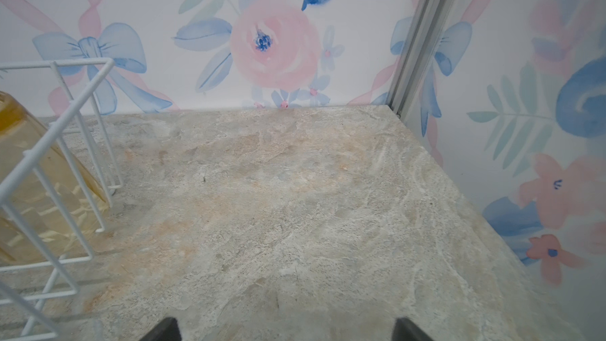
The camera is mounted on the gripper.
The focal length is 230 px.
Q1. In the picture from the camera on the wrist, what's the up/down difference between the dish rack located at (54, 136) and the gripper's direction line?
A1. 61 mm up

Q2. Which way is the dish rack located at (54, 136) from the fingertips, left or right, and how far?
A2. 124 mm left

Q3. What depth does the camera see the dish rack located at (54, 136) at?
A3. ~123 mm

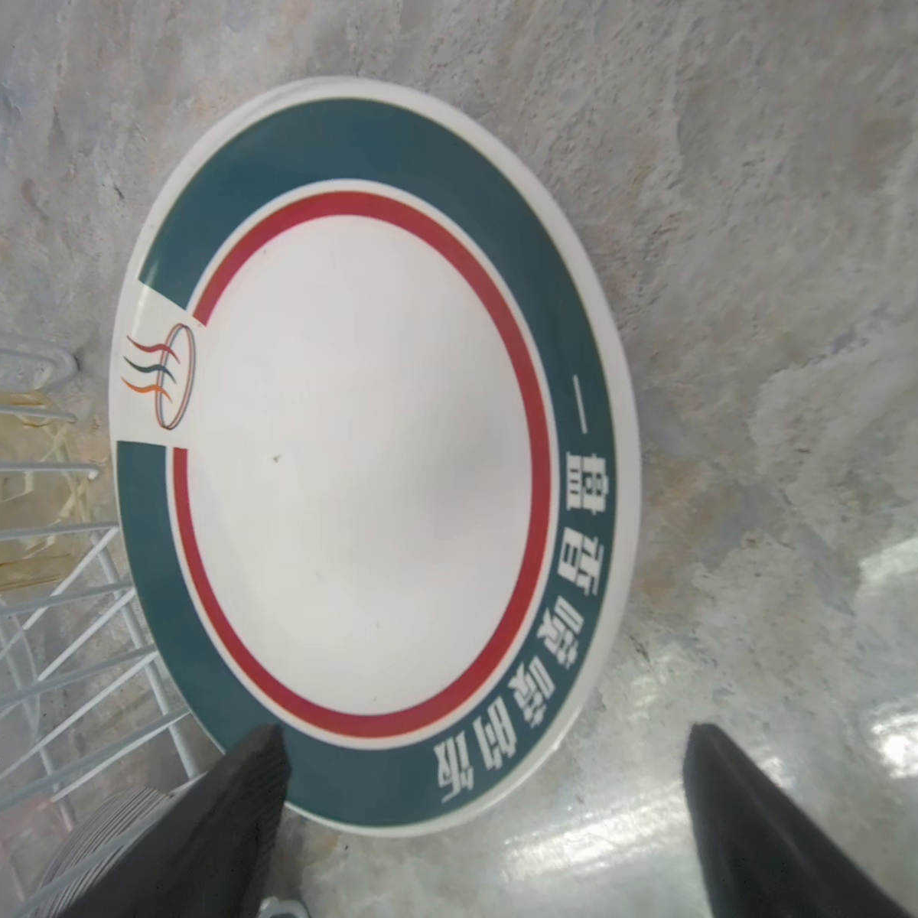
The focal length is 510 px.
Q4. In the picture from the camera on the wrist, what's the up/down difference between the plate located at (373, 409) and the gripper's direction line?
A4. 32 mm up

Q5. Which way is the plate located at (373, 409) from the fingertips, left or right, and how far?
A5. 30 mm left

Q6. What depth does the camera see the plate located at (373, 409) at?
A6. ~149 mm

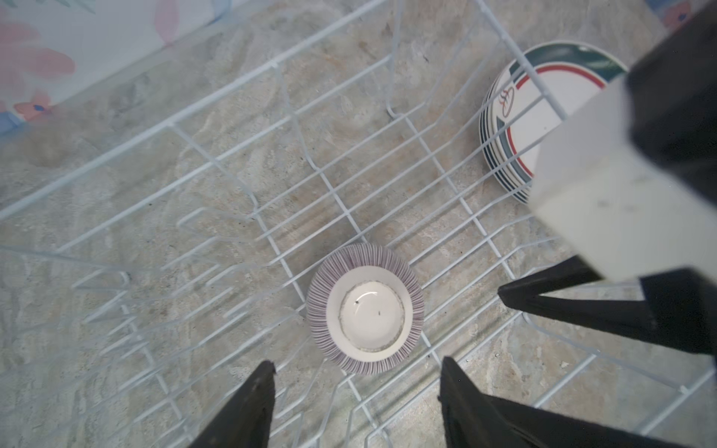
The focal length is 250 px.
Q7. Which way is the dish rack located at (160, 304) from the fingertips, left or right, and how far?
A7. 199 mm left

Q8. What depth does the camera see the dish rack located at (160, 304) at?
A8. ~263 mm

